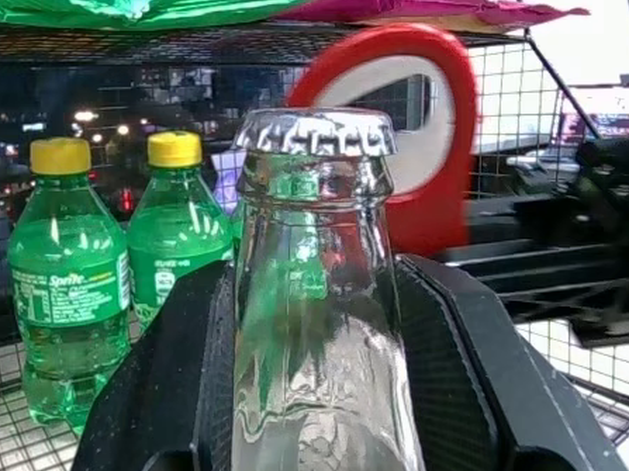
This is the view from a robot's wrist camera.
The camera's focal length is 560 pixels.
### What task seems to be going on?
The gripper seems to be holding a clear glass bottle in a wire rack.

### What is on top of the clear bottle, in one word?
Cap

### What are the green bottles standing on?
A white wire grid shelf

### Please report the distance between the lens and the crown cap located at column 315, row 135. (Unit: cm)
Around 9.6 cm.

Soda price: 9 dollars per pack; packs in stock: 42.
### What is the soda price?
The soda costs 9 dollars per pack.

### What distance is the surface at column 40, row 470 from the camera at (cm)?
Around 27.8 cm.

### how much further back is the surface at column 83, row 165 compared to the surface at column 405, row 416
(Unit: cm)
Around 18.8 cm.

